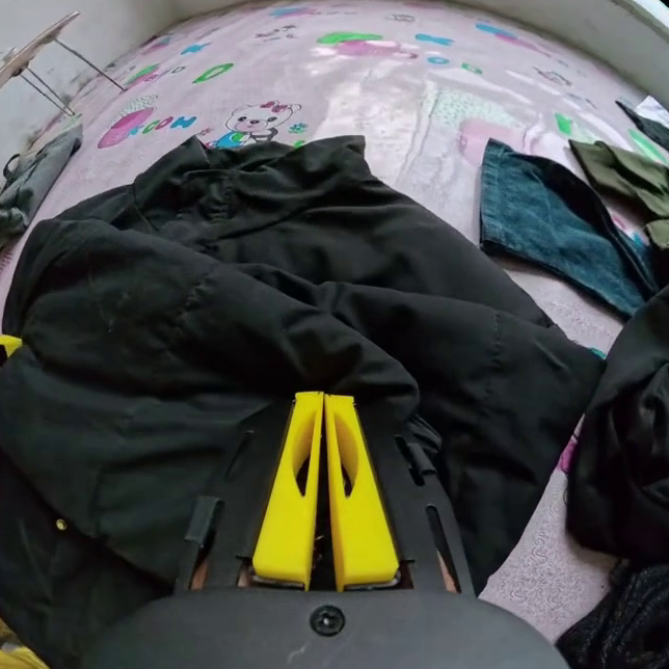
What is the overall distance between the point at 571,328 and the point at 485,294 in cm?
13.0

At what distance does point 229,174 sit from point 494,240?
0.877 ft

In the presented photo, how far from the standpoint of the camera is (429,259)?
204 millimetres

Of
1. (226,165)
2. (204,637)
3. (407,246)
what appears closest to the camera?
(204,637)

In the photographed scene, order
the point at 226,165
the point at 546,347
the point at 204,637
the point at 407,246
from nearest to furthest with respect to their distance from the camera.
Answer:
the point at 204,637 < the point at 546,347 < the point at 407,246 < the point at 226,165

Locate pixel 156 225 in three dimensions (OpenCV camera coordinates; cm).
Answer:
(-18.9, -12.7, 27.6)

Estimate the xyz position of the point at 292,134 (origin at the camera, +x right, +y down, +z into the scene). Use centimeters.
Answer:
(-5.1, -27.4, 35.2)

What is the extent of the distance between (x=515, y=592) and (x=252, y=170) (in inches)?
18.63

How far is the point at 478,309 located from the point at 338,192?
0.151 metres

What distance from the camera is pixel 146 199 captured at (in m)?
0.280

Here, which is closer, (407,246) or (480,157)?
(407,246)

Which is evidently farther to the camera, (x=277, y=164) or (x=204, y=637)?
(x=277, y=164)

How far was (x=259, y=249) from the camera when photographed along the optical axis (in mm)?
236

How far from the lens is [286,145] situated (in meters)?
0.308

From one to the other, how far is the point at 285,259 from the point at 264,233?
4.0cm

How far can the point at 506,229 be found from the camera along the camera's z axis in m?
0.256

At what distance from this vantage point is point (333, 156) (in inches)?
9.76

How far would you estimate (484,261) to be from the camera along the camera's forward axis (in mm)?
203

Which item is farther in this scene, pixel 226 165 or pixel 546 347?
pixel 226 165

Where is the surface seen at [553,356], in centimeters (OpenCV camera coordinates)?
(13.1, 0.7, 14.8)

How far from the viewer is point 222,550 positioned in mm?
50

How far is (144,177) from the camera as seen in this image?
0.286 metres

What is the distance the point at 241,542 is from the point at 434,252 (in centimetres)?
20.8
